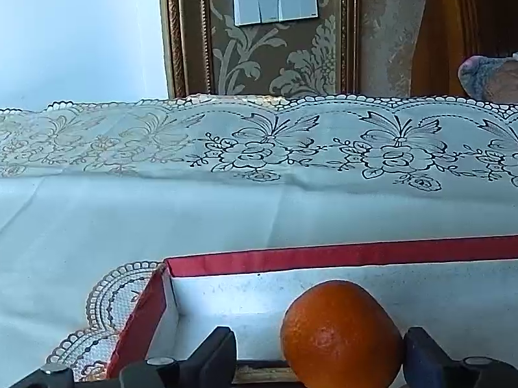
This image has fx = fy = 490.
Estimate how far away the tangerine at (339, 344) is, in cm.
14.7
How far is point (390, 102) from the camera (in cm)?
50.5
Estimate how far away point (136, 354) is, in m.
0.180
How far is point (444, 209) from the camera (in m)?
0.330
